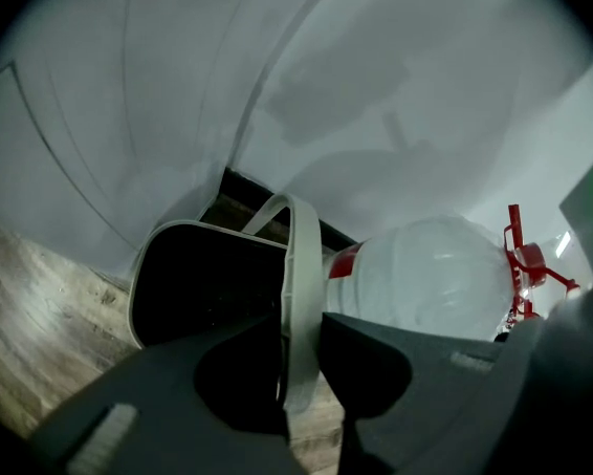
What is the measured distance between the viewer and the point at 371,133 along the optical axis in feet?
0.714

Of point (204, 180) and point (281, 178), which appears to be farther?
point (281, 178)

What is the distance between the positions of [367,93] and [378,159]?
0.118 meters

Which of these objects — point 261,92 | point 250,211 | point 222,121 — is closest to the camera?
point 222,121

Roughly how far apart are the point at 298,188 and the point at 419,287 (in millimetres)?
305

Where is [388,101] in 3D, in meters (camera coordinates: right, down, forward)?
(0.134, -0.199, 0.167)

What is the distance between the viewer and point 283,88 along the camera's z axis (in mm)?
185

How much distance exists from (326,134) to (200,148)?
7.79 inches

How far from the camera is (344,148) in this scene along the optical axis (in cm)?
25.3

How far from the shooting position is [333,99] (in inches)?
7.32

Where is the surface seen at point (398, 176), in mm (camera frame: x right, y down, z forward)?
(204, -121, 271)

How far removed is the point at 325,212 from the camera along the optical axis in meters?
0.413

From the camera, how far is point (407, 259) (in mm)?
182

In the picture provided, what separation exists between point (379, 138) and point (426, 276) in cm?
22.4

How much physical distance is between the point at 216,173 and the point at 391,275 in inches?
13.18

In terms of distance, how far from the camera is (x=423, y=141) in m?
0.197

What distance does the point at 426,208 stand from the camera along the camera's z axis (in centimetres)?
31.2

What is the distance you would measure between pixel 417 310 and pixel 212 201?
0.453 meters

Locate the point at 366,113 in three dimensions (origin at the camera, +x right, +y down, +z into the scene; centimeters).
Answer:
(10.7, -19.0, 19.3)

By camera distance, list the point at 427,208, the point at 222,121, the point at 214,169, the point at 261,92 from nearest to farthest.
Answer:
the point at 222,121 < the point at 261,92 < the point at 214,169 < the point at 427,208

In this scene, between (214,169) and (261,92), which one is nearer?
(261,92)

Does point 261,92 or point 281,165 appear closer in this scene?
point 261,92

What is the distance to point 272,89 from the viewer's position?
187 mm
